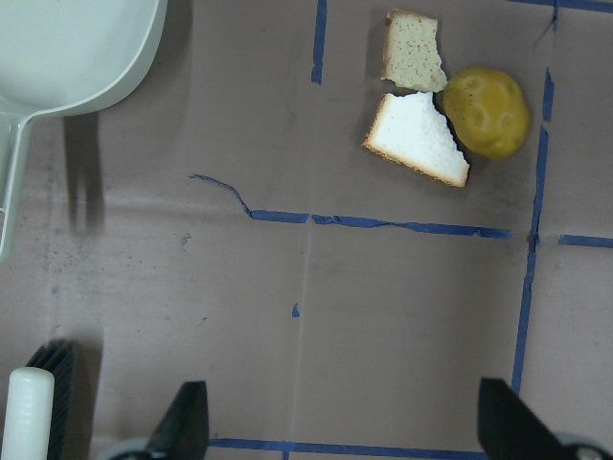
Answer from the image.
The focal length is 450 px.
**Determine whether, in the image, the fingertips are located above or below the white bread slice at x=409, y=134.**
below

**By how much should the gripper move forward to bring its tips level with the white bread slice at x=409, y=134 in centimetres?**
28.9 cm

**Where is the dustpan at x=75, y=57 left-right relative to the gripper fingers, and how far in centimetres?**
left by 23.8 cm

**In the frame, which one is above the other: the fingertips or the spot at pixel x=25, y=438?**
the fingertips

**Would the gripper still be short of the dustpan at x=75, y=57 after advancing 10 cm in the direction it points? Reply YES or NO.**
YES

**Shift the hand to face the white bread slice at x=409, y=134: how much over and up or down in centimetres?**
right by 8.5 cm, up by 11.9 cm

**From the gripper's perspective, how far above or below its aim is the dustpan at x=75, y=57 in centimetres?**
up by 19.4 cm

